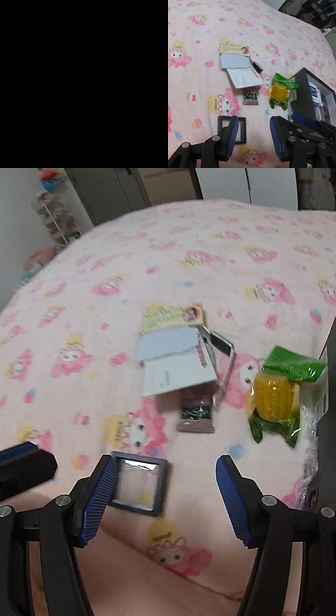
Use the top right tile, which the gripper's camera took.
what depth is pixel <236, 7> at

0.534 meters.

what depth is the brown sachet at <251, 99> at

0.293 meters.

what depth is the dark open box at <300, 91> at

0.326 meters.

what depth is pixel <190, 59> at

0.253 meters.

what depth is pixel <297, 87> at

0.344 meters.

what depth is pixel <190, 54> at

0.259 meters.

